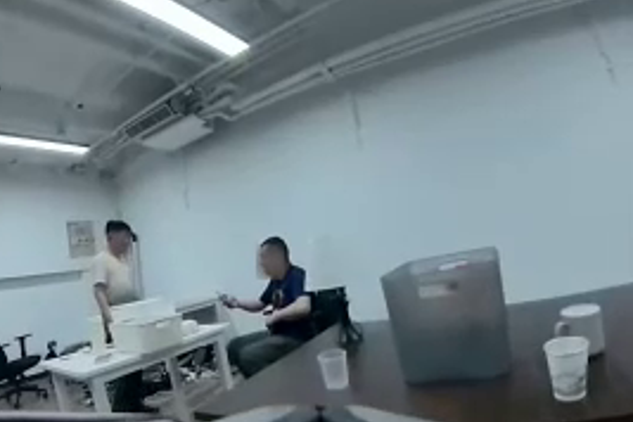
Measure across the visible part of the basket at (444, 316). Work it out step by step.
Physical size ≈ 23.1 cm
Edge pixels: (391, 329), (506, 311)
Size in pixels = sqrt((506 - 391)^2 + (329 - 311)^2) = 116 px
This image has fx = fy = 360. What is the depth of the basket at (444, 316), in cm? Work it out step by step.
Distance = focal length * physical size / size in pixels = 360 * 23.1 / 116 = 71.7 cm
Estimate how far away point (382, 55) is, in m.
3.060
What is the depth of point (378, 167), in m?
3.526
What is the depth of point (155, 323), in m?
1.527
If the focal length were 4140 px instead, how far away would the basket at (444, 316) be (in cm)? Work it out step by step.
Distance = focal length * physical size / size in pixels = 4140 * 23.1 / 116 = 824.4 cm
